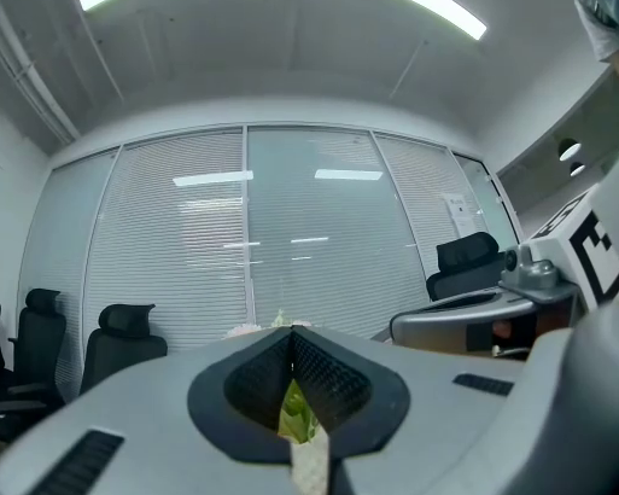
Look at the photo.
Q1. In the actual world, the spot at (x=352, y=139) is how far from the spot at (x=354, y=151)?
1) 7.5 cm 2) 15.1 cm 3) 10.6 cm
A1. 2

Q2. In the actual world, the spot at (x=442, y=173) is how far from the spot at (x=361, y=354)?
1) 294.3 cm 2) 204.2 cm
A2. 2

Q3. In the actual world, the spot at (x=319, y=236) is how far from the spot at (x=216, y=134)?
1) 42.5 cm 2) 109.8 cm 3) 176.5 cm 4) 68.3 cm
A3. 2

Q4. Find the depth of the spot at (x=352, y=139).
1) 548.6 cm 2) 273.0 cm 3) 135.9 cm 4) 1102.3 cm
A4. 3

